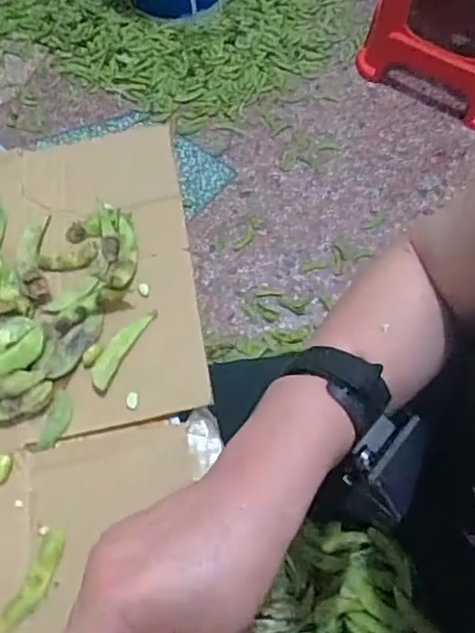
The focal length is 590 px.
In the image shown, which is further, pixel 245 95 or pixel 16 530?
pixel 245 95

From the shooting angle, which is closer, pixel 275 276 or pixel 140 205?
pixel 140 205

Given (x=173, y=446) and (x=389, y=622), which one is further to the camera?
(x=389, y=622)

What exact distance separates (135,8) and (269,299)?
0.814 metres

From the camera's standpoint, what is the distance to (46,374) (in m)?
0.388

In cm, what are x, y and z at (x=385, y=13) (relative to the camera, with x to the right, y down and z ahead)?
(31.7, -64.5, 118.4)

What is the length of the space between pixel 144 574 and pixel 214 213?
102.9 cm

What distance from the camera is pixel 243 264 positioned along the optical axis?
47.35 inches

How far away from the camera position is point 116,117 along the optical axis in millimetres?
1327

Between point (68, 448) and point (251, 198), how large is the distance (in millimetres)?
942

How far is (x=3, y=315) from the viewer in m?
0.404

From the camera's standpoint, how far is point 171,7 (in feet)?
4.530

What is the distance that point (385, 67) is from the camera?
131.3 cm

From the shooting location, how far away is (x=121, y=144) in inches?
17.96

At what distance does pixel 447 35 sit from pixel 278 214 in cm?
77.2

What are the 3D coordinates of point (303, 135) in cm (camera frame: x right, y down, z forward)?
(14.8, -41.2, 129.9)

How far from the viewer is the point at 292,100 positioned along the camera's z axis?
1341mm

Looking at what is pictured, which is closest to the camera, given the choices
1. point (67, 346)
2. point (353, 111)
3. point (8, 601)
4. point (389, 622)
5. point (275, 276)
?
point (8, 601)

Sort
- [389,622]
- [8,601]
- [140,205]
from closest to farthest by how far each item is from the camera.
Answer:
[8,601], [140,205], [389,622]

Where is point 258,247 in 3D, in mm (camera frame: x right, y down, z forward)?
(44, -146, 1215)

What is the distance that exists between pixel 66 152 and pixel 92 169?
0.085 feet

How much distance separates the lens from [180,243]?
42.6 cm
